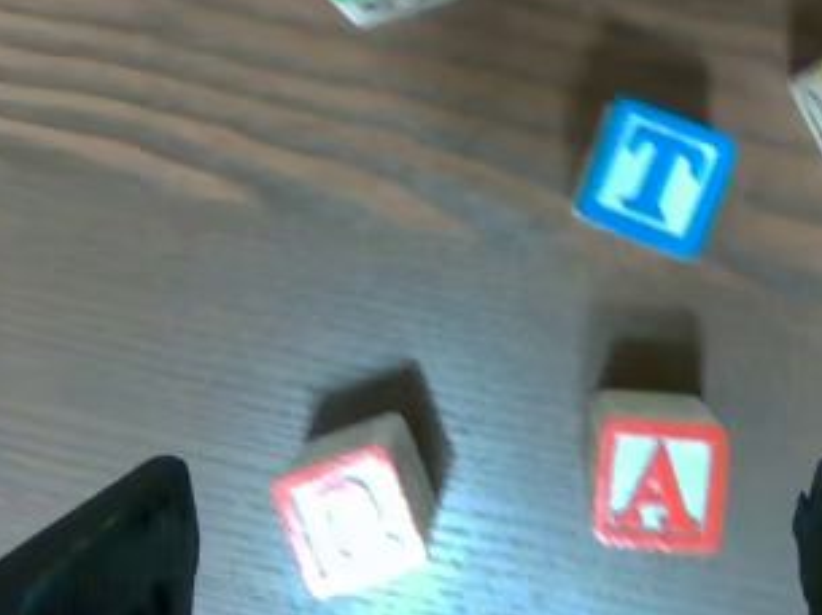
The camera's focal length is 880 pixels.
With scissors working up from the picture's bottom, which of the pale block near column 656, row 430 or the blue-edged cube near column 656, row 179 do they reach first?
The pale block
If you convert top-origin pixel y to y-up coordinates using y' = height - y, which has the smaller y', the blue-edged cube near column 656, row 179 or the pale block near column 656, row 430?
The pale block
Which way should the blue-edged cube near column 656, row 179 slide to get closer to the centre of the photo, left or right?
Left
